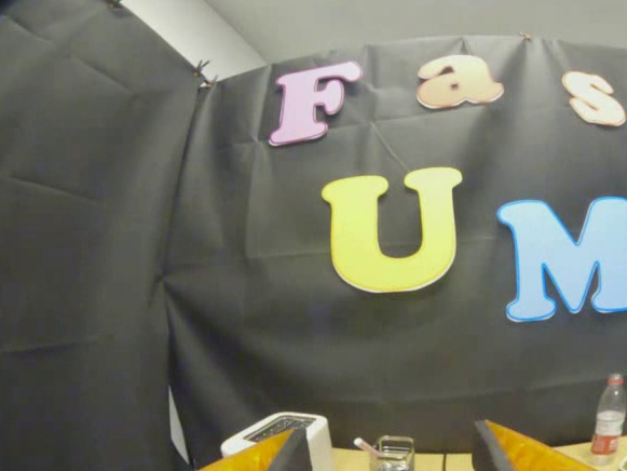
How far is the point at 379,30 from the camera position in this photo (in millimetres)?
2203

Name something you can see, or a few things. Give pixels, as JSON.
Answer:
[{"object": "clear plastic bottle", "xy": [609, 419]}, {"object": "small wire basket", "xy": [393, 463]}, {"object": "white toaster", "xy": [269, 432]}]

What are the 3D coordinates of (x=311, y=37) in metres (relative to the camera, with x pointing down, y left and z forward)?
(-1.813, 0.114, 2.366)

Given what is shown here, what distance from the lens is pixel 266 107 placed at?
1133 millimetres

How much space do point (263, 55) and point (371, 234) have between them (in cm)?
258.5

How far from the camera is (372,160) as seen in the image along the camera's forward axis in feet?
3.01

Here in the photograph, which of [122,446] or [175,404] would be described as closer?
[122,446]

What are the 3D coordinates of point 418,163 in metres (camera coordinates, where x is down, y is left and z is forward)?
(-0.223, -0.269, 0.872)

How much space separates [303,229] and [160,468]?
865 mm

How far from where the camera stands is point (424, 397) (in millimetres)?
684

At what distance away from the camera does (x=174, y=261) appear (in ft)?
3.27

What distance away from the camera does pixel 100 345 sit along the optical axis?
2.362 feet

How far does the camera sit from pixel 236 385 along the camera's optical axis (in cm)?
85.6

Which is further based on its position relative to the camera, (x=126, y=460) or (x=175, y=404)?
(x=175, y=404)

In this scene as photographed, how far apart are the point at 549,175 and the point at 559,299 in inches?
14.53

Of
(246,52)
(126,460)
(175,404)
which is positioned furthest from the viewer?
(246,52)

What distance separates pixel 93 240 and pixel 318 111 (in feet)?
2.59

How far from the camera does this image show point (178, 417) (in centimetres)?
86.4
